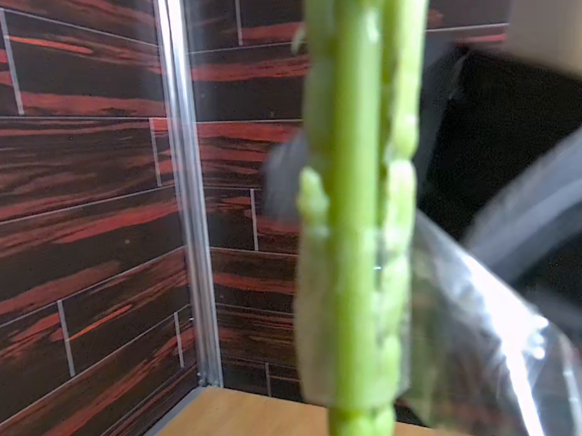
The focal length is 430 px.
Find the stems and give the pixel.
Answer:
(357, 194)

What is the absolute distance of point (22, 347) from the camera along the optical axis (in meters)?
0.561

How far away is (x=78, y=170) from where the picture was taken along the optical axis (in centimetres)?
62.4

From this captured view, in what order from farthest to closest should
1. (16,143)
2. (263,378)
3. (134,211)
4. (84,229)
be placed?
(263,378) > (134,211) > (84,229) > (16,143)

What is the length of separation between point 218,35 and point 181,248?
1.146 ft

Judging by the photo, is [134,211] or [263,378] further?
[263,378]

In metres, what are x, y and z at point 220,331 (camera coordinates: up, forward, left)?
(-0.215, 0.867, 0.134)

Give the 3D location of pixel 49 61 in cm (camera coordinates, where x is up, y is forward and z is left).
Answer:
(17.8, 58.7, 29.1)

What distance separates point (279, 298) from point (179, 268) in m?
0.189

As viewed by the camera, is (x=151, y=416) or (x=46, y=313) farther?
(x=151, y=416)

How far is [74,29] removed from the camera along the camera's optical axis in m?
0.617

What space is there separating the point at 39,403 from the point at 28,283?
0.148 metres

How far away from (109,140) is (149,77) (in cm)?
12.8

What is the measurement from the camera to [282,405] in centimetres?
76.8

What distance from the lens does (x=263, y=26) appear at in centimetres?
70.4

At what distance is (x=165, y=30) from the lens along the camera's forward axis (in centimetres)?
74.7

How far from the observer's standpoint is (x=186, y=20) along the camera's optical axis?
761 mm

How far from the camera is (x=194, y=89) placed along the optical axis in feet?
2.558
